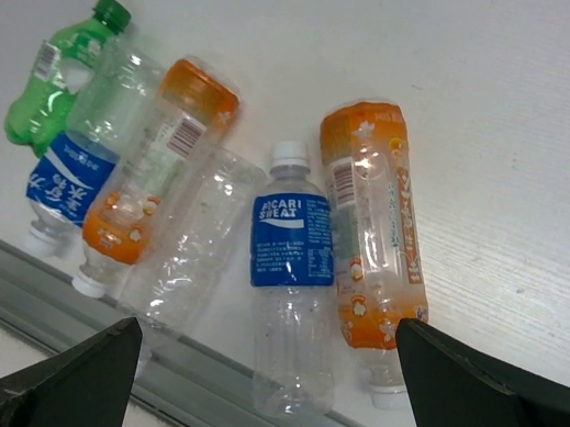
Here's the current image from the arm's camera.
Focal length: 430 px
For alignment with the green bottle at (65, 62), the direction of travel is left.
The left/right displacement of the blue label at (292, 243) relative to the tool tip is 0.018m to the right.
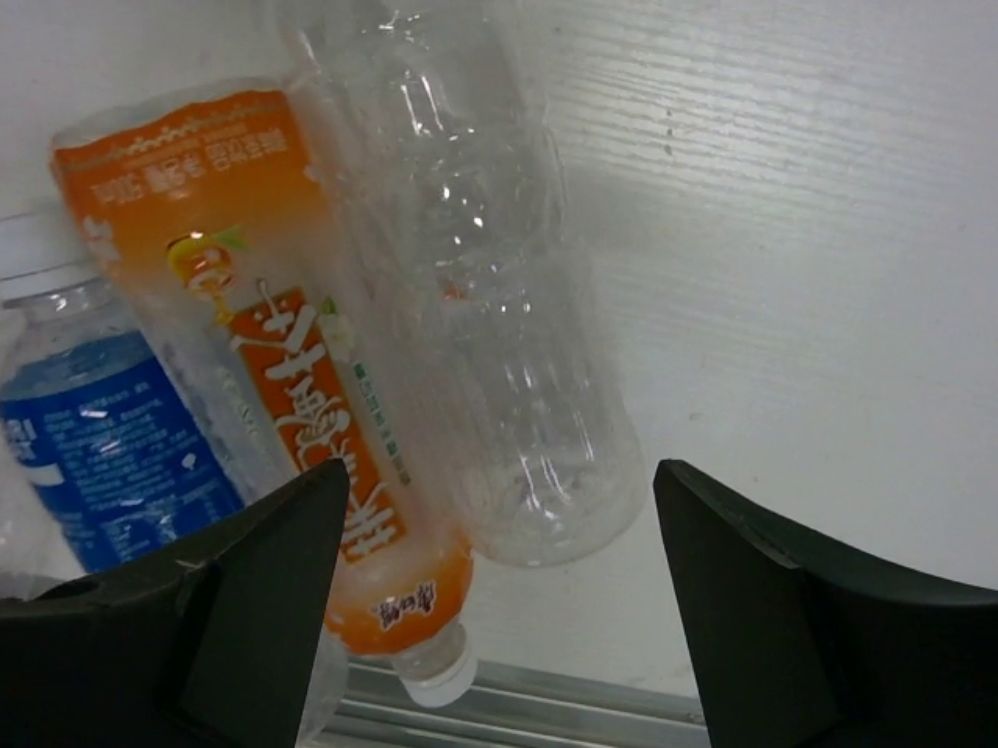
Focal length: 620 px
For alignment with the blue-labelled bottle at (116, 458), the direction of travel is left.
